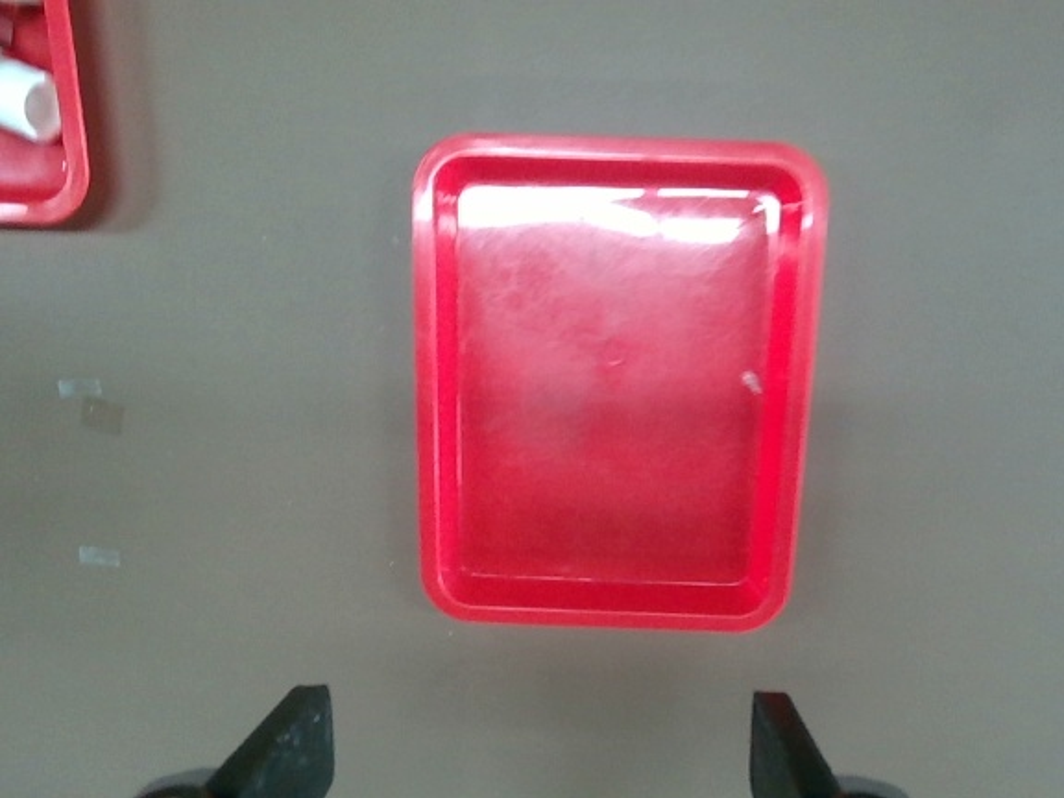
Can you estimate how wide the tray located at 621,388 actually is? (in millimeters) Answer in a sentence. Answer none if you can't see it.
I'd say 265 millimeters.

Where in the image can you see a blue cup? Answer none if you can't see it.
none

